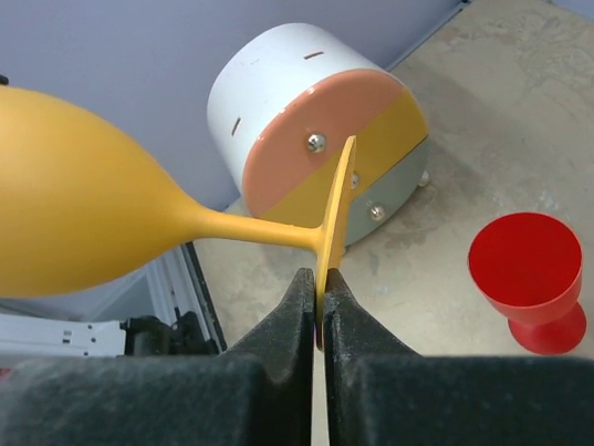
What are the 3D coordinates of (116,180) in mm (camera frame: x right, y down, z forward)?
(-61, -14, 151)

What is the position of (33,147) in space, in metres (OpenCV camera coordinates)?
(-0.084, -0.024, 0.143)

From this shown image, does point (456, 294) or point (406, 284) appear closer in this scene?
point (456, 294)

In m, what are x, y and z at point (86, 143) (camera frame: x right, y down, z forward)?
(-0.071, -0.027, 0.150)

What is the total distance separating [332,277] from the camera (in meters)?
0.133

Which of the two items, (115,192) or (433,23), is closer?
(115,192)

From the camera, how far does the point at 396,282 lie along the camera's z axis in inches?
22.11

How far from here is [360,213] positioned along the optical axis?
55.9 centimetres

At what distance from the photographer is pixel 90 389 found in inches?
1.33

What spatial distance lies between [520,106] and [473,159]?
98 mm

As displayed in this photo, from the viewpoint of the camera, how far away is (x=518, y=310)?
1.043 feet

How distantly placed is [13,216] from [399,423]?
14.9 centimetres

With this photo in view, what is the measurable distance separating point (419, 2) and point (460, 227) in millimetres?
440

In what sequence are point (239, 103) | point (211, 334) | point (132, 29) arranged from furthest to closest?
point (211, 334) → point (132, 29) → point (239, 103)

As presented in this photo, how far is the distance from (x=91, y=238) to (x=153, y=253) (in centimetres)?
2.2

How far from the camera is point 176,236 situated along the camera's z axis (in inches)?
6.36

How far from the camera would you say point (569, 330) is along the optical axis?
41.8 cm

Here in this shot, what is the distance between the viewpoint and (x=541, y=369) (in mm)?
32

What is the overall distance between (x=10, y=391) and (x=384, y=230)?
0.591 m

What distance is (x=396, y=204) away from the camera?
57.5 centimetres

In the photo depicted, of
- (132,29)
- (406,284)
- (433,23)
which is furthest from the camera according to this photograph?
(433,23)

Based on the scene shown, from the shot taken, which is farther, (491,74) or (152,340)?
(491,74)

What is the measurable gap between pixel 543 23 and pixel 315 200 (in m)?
0.444
